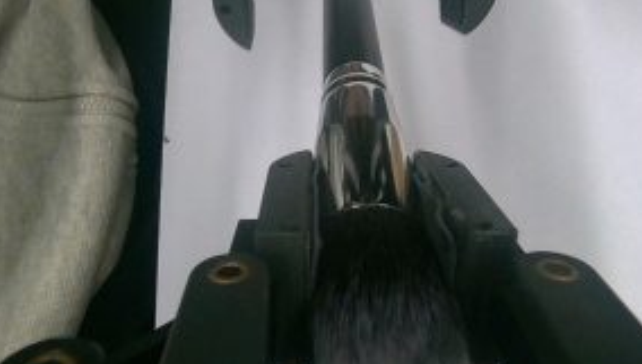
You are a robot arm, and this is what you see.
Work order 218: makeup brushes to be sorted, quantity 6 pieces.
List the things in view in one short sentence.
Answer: A brush held between dark gripper jaws, a white sheet-like surface and a beige fabric item with a seam are in view.
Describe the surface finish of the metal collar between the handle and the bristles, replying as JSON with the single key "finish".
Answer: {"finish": "shiny"}
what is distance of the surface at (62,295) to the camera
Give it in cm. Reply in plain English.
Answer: Approximately 24.1 centimeters.
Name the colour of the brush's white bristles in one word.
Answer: Black
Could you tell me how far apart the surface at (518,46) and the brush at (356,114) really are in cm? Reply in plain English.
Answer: It's about 17.5 centimeters.
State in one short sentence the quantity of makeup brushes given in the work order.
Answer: The work order gives a quantity of 6 pieces.
